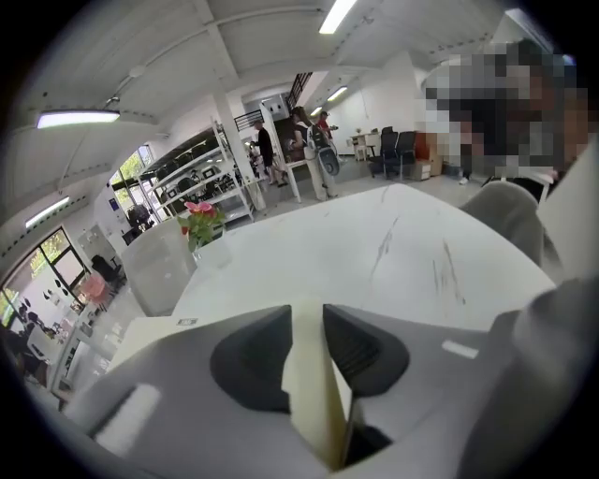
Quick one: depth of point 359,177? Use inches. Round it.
Approximately 125 inches

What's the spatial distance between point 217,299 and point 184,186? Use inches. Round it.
Approximately 123 inches

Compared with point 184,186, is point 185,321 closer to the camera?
Yes

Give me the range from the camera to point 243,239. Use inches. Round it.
Approximately 16 inches

